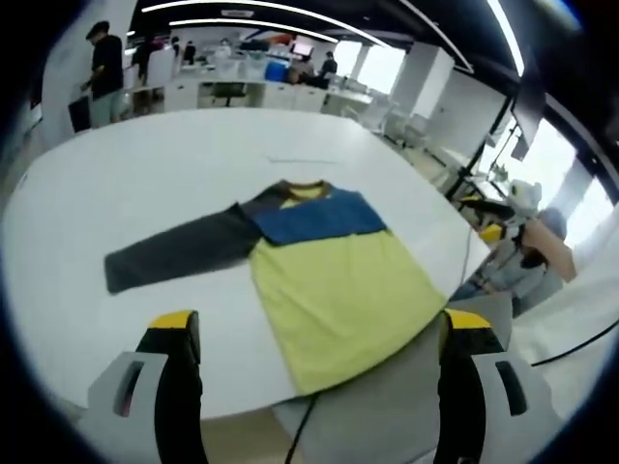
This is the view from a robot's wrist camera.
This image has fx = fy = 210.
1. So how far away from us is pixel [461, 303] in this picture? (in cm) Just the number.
36.4
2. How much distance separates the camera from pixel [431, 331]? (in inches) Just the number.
13.1
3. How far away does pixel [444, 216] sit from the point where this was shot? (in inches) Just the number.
27.0
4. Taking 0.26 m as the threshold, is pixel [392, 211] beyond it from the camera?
Yes.
